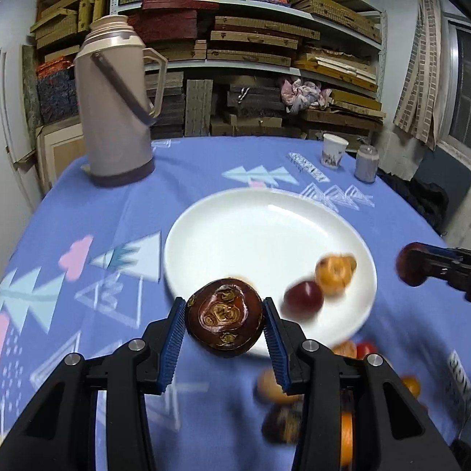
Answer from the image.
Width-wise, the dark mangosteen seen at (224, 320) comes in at four centimetres.
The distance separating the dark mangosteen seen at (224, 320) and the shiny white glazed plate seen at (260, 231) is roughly twenty-three centimetres.
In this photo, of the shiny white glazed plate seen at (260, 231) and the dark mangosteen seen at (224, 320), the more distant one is the shiny white glazed plate.
